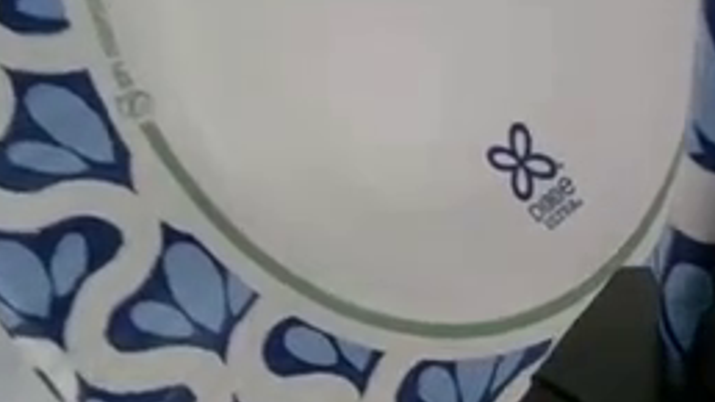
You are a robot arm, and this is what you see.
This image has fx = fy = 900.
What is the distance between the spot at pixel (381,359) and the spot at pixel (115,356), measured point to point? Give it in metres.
0.046

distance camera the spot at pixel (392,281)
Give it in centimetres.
16.5

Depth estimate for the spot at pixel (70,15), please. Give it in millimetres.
182

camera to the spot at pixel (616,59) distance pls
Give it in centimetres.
13.0

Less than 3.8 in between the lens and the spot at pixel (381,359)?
No

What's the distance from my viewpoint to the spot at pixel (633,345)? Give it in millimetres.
81

